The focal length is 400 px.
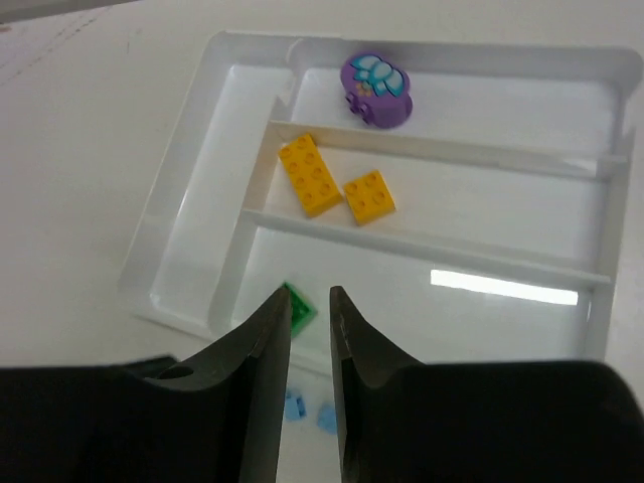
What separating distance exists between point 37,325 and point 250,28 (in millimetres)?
377

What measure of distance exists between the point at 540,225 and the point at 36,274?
1.587ft

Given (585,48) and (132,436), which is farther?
(585,48)

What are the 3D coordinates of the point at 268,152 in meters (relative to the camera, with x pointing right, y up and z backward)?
(-0.048, 0.079, -0.340)

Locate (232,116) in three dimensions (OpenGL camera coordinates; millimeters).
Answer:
(-89, 126, -390)

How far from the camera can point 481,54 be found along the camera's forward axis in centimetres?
30.3

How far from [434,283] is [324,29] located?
10.60 inches

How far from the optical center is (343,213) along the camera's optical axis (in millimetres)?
329

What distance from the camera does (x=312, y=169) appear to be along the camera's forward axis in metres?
0.321

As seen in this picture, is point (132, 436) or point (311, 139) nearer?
point (132, 436)

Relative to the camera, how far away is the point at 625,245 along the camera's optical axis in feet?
0.876

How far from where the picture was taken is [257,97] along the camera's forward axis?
387 mm

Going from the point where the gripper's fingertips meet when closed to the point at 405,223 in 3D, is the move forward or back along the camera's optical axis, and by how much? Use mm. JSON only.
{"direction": "forward", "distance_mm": 164}

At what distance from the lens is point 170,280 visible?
1.198 feet

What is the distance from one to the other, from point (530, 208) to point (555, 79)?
10.7cm

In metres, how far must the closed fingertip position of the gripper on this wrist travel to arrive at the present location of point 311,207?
0.174

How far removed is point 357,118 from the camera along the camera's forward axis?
34.7 cm

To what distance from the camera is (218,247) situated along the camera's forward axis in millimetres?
358

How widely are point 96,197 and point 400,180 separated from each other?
1.053 feet

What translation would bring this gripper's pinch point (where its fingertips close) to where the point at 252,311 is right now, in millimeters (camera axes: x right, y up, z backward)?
(-55, -37, -183)

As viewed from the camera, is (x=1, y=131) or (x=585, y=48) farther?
(x=1, y=131)

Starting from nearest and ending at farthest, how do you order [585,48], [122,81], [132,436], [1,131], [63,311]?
[132,436] < [585,48] < [63,311] < [122,81] < [1,131]

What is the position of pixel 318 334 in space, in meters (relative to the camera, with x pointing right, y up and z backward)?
(-0.004, -0.071, -0.312)

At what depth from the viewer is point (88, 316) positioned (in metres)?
0.385

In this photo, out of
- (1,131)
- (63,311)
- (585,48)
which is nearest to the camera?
(585,48)

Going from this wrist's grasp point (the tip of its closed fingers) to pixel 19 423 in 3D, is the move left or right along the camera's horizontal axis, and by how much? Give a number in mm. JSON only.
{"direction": "left", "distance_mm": 19}

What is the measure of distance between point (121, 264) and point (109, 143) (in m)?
0.144
